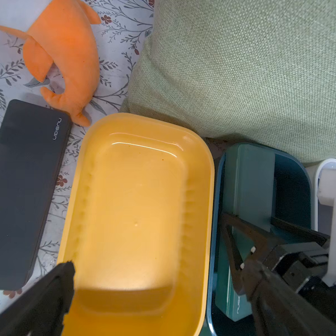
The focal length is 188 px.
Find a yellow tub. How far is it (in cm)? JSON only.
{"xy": [205, 204], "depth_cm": 23.6}
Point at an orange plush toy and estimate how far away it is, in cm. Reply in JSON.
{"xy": [65, 52], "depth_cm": 22.1}
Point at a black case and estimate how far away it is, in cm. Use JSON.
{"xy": [10, 197], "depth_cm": 21.6}
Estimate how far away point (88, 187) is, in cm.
24.8
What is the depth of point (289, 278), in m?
0.153
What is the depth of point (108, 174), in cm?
26.1
